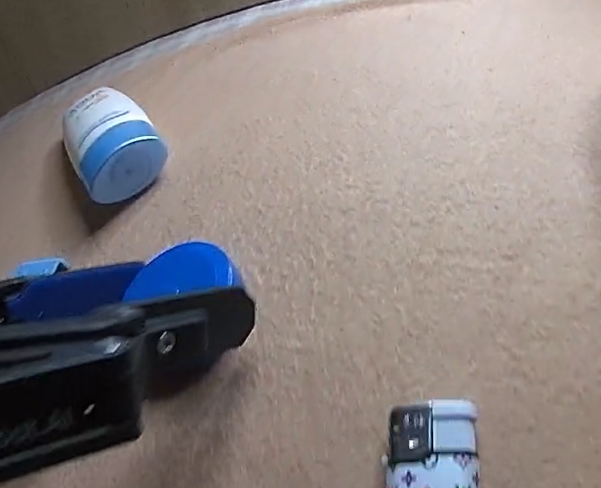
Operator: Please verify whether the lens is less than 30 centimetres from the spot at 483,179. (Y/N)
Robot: Y
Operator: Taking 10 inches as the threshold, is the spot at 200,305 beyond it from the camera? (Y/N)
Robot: N
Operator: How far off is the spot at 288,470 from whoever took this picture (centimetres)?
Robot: Roughly 13.4 centimetres
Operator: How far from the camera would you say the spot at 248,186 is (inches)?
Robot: Roughly 8.6 inches
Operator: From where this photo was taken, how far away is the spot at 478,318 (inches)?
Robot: Roughly 5.6 inches
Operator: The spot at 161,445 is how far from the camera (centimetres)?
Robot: Roughly 15.6 centimetres
